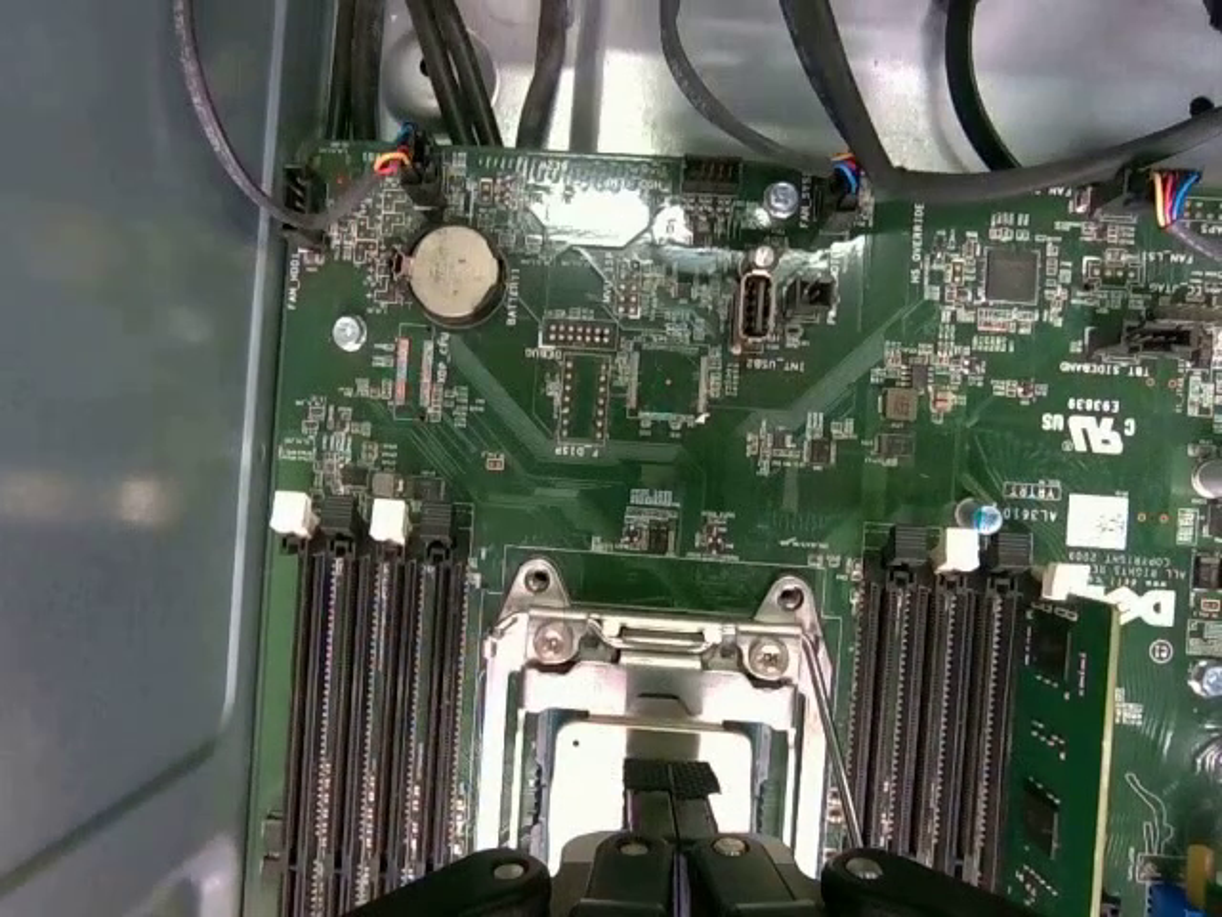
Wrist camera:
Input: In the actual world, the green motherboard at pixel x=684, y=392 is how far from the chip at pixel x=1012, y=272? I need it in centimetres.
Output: Somewhere around 7.7 centimetres.
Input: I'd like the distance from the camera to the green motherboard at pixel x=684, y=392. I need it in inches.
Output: Somewhere near 6.6 inches.
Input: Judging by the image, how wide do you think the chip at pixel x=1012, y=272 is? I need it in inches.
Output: Probably around 0.4 inches.
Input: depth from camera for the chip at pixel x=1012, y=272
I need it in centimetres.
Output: Depth: 16.6 centimetres.
